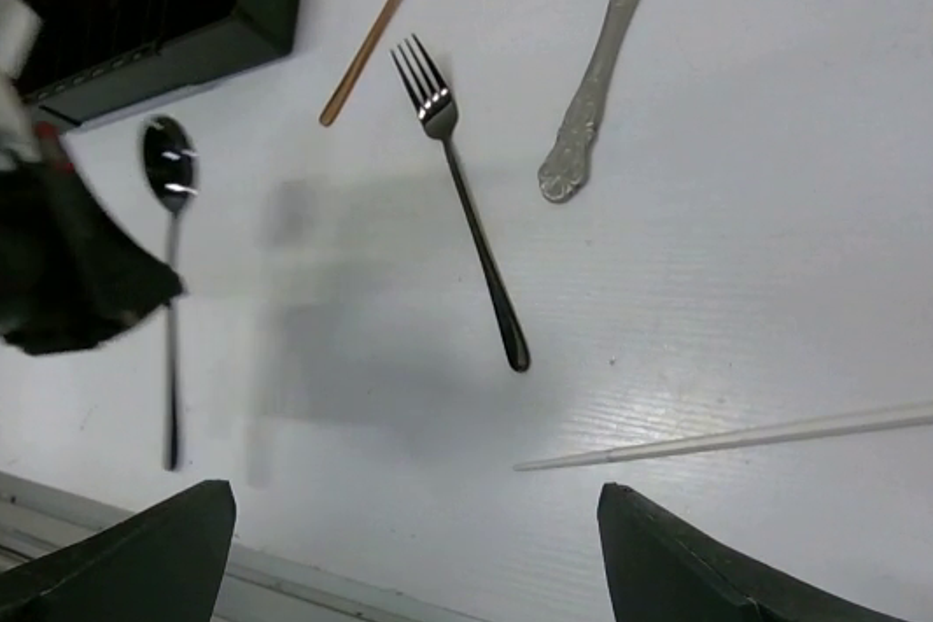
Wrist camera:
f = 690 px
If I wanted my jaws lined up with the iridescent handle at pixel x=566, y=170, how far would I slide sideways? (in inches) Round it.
Right by 3 in.
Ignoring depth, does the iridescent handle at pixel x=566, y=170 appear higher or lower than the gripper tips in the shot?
Higher.
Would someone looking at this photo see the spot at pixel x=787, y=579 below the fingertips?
Yes.
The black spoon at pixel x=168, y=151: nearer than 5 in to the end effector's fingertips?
No.
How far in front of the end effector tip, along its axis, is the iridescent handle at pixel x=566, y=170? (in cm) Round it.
24 cm.
